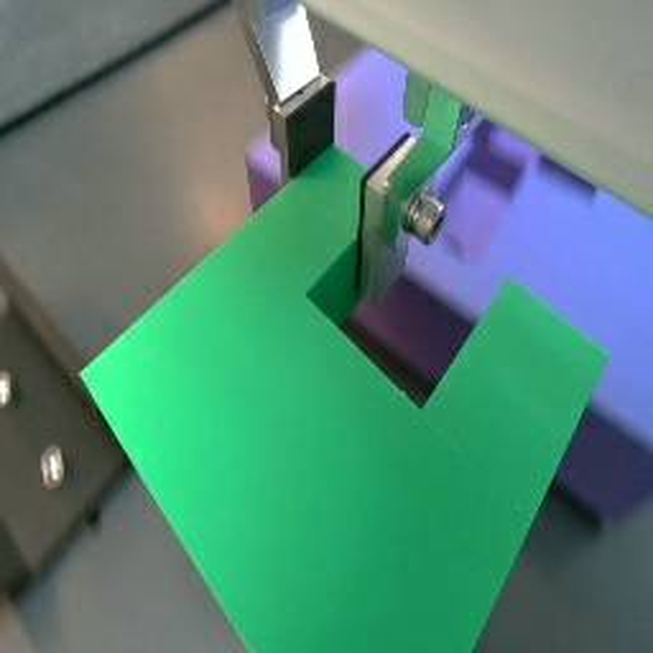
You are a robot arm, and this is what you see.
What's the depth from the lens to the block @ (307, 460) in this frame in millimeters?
97 mm
